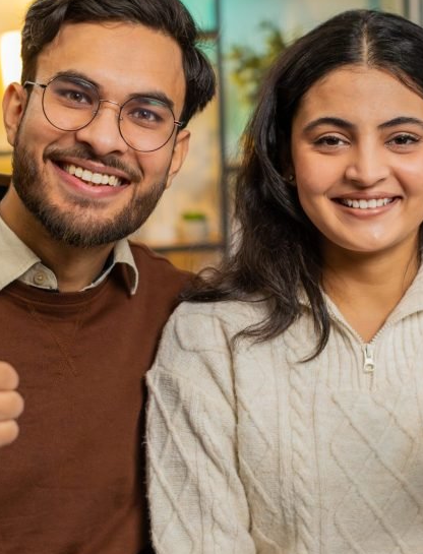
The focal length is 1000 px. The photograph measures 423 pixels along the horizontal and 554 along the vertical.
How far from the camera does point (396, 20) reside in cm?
168

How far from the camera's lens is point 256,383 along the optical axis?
1.62 meters

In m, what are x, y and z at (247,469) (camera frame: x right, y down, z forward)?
(0.06, 0.31, 1.60)

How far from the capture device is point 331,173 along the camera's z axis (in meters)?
1.62

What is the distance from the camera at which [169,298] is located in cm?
183

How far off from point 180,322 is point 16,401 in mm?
626

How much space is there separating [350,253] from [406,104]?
0.27 metres

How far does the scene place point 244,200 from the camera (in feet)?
6.04

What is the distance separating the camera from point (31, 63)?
5.78ft

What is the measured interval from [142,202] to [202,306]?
0.21m

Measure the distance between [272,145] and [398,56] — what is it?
0.90 feet

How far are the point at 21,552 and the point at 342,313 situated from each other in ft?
2.15

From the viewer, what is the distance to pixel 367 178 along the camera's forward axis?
1578mm

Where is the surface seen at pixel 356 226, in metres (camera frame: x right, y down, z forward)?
(0.24, -0.08, 1.62)

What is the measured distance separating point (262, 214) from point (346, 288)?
0.21m

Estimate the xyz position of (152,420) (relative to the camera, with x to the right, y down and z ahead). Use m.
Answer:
(-0.10, 0.24, 1.65)

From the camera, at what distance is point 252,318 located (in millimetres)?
1695

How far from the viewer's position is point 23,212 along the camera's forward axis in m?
1.70
